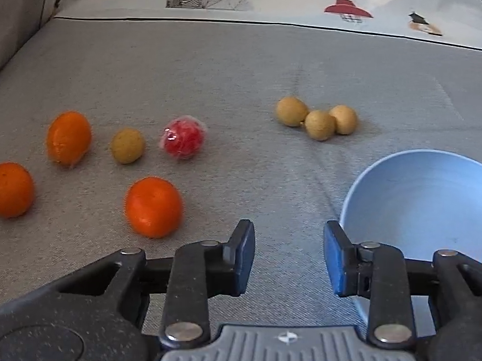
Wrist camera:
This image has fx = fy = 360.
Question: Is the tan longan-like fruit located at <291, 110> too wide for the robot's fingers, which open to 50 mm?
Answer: no

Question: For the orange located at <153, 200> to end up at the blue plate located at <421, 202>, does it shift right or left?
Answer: right

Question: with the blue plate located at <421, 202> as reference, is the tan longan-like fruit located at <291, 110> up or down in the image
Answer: up

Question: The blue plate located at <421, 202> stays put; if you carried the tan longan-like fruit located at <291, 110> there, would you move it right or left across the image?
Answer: right

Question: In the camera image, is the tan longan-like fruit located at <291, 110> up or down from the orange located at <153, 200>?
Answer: up

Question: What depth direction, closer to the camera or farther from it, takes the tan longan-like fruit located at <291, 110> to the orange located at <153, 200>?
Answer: closer

